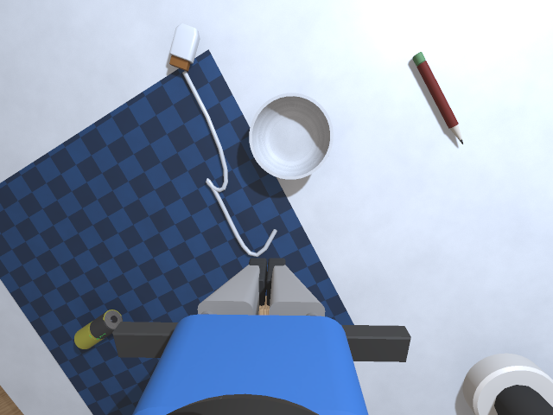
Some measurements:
**How far to the side of the end effector does the battery lie? Use centimeters. Format: JSON Positive means right.**
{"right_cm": -20.9}

**Figure out the three-component gripper-frame offset to the pen. Use centimeters. Format: JSON Count right and down and forward as positive.**
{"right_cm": 15.9, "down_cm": -9.1, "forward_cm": 17.4}

**How far forward, along the gripper's axis, is the battery from the tips of the jaws? Use centimeters. Format: JSON**
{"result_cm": 13.3}

**what move, relative to the hand itself, reaches the plug
Use centimeters. Format: JSON Use signs: + is right and down and forward.**
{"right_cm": -9.2, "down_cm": -13.6, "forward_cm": 19.2}

**How much farther forward along the approach axis is the bowl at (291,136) than the fingertips? Use centimeters. Format: JSON**
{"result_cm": 17.8}

